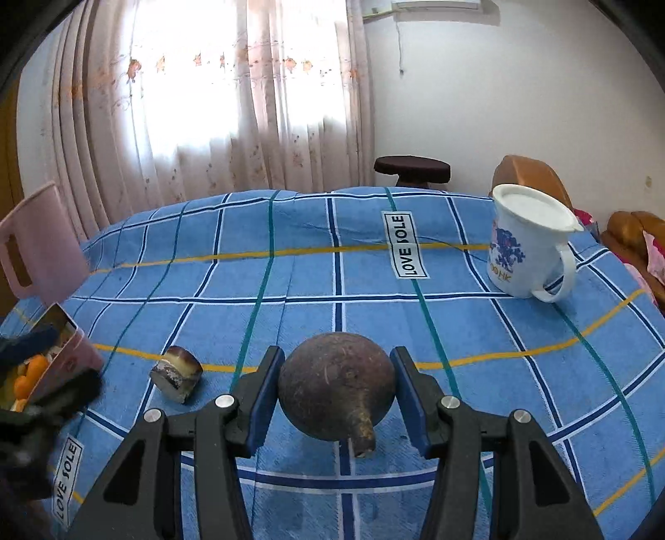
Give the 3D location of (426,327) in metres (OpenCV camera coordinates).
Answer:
(0.075, 0.034, 0.199)

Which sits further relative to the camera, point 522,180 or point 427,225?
point 522,180

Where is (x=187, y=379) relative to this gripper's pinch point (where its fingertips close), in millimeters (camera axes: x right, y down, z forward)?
(-103, 28, 17)

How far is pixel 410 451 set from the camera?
118 millimetres

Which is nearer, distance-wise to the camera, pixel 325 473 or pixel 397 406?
pixel 325 473

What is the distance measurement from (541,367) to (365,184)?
7.560 feet

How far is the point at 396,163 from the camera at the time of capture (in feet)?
5.715

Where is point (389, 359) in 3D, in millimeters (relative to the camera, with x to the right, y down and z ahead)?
(23, 31, 102)

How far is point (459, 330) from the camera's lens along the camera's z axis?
0.193 meters

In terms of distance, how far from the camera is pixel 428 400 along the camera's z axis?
76 millimetres

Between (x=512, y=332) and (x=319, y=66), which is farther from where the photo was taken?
(x=319, y=66)

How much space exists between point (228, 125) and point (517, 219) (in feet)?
4.504

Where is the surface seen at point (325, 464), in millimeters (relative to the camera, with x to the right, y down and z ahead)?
(-5, 99, 117)

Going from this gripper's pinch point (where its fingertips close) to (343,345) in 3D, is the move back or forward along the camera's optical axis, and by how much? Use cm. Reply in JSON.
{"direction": "back", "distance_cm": 3.2}

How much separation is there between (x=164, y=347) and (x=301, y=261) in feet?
0.563

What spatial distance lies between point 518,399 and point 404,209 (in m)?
0.239

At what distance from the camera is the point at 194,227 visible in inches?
12.53

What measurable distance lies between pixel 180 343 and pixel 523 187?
0.384 meters

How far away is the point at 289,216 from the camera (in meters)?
0.301

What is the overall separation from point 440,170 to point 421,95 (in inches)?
33.36

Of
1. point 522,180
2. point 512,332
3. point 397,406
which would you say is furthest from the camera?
point 522,180

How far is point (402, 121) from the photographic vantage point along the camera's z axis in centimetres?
192.8

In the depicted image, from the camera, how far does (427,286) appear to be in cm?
24.4

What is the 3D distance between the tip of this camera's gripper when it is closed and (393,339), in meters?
0.075

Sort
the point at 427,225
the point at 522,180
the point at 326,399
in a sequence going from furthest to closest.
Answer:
the point at 522,180 > the point at 427,225 > the point at 326,399

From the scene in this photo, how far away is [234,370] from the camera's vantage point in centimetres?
17.4

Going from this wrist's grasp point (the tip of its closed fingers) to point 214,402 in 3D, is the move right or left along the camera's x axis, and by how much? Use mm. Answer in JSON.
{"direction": "left", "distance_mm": 41}
